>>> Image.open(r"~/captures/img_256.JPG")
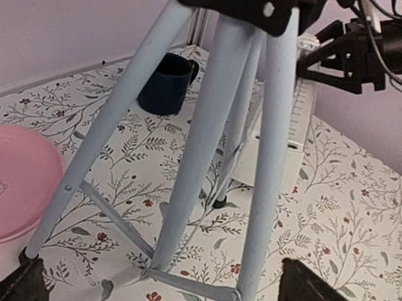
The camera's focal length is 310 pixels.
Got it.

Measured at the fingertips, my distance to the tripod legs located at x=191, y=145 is 94 mm.
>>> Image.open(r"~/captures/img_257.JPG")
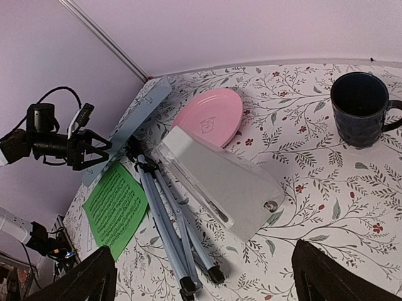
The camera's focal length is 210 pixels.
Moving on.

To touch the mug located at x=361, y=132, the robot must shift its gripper 222 mm to the right, 6 mm up and 166 mm forward.
